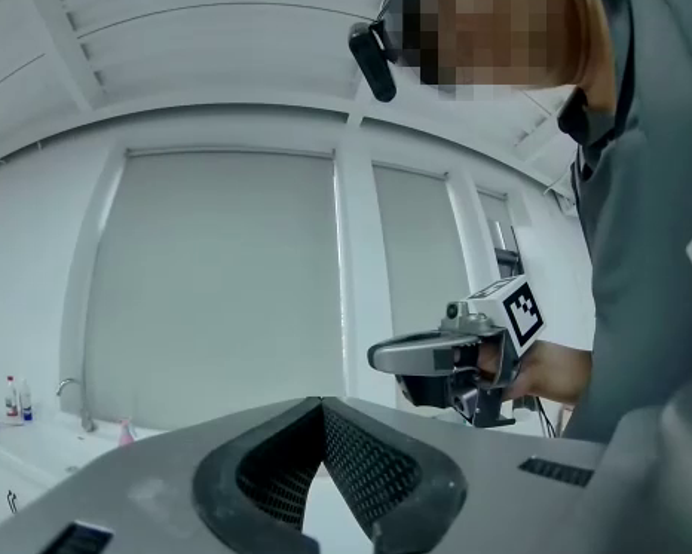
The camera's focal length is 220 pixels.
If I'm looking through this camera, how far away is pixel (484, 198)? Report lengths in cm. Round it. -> 199 cm
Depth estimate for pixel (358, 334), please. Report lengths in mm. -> 1069 mm
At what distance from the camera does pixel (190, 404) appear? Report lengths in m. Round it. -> 0.87 m
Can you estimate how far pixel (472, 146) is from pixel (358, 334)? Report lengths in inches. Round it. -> 70 in
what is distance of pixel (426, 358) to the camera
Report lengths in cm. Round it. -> 20 cm
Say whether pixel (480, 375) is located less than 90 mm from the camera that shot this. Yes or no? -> No
